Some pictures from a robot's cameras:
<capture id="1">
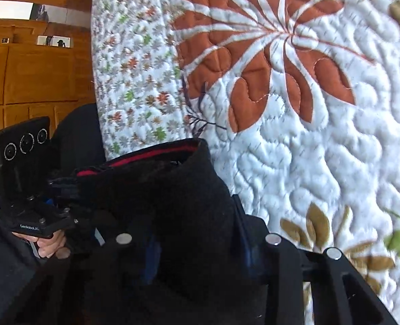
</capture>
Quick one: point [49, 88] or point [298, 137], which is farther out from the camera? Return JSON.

{"value": "point [49, 88]"}

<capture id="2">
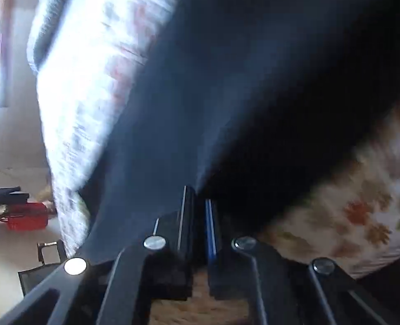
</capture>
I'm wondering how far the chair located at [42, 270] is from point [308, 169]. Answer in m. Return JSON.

{"value_m": 2.655}

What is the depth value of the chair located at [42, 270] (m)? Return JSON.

{"value_m": 1.960}

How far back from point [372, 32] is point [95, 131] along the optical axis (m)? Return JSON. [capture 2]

{"value_m": 0.343}

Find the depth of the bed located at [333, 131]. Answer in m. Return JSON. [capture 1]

{"value_m": 0.111}

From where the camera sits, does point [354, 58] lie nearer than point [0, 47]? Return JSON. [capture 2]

{"value": true}

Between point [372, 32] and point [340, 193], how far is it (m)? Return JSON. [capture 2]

{"value_m": 0.076}

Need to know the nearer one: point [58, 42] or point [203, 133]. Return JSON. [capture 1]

{"value": "point [203, 133]"}

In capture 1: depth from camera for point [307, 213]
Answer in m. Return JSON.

{"value_m": 0.132}

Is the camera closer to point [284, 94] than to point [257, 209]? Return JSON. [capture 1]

{"value": true}

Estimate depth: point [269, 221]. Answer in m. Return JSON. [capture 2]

{"value_m": 0.137}

